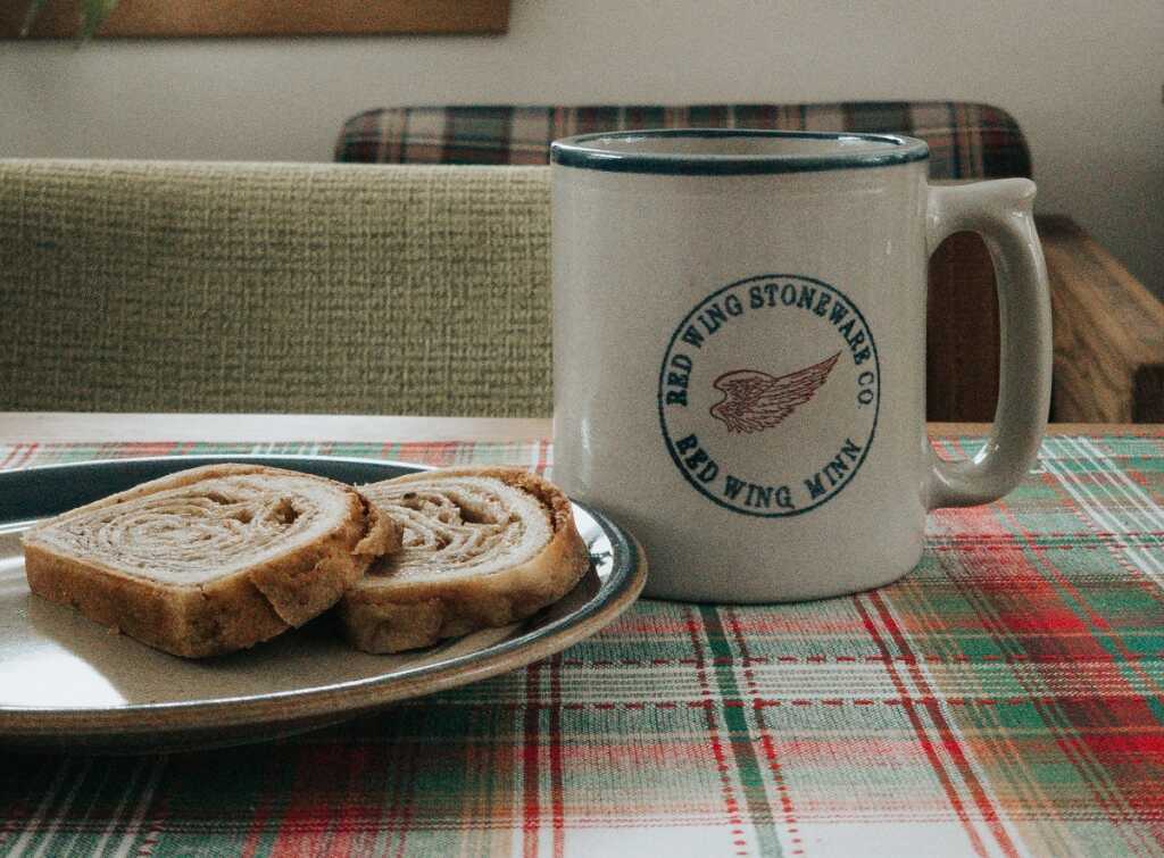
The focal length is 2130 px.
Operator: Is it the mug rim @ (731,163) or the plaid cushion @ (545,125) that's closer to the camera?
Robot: The mug rim
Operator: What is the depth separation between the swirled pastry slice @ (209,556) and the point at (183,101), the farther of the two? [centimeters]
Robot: Roughly 108.7 cm
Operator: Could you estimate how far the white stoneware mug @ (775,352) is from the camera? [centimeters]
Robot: Roughly 50.2 cm
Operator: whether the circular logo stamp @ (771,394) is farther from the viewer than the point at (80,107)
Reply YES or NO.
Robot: NO
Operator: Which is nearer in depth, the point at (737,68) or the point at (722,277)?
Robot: The point at (722,277)
